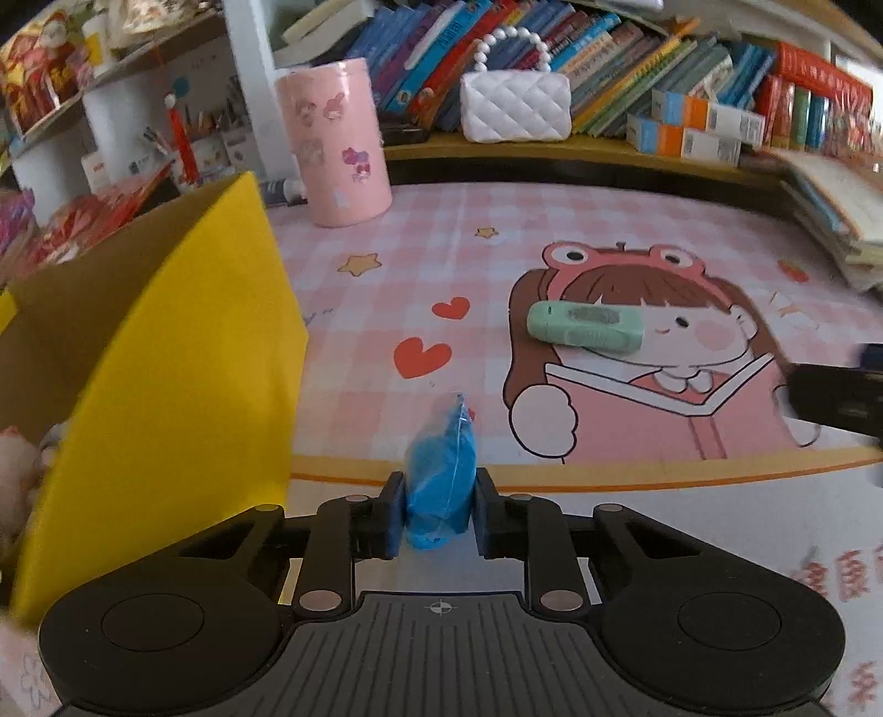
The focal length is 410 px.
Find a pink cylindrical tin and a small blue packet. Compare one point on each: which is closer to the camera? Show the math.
Pink cylindrical tin: pixel (334, 144), depth ≈ 31.8 cm
Small blue packet: pixel (442, 486), depth ≈ 11.5 cm
Depths: 11.5 < 31.8
Closer to the camera: small blue packet
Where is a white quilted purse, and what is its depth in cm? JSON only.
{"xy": [515, 108], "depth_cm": 38.0}
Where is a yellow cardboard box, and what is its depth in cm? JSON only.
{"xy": [182, 353], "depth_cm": 11.4}
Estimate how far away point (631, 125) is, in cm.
39.5
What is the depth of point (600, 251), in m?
0.309
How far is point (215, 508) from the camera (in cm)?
11.7
